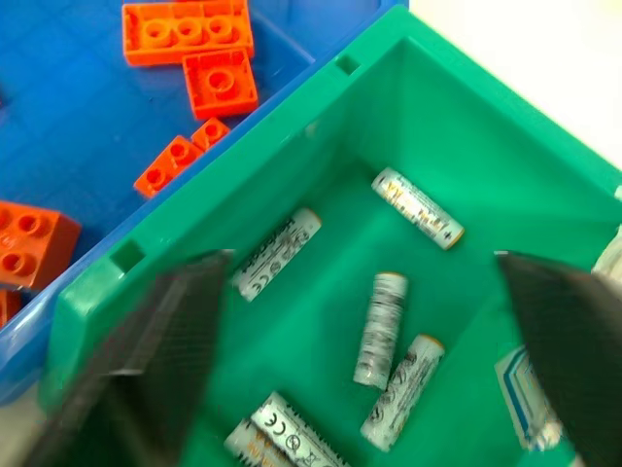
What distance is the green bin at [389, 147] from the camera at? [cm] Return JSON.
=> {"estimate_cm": 19.4}
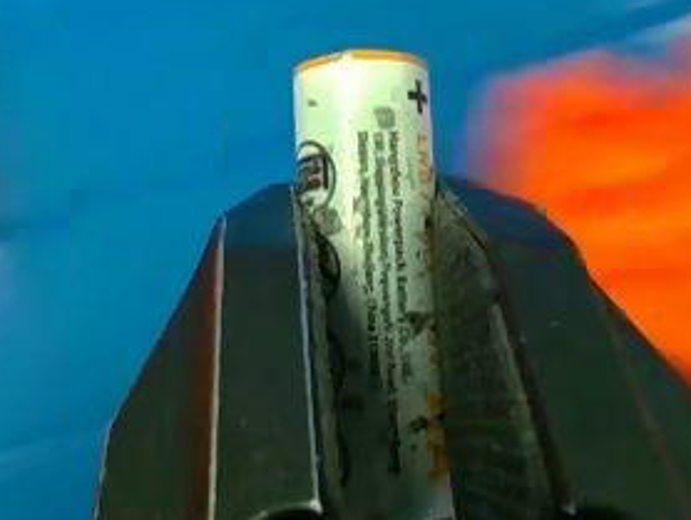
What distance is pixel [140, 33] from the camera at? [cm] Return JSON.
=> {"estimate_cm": 12.9}
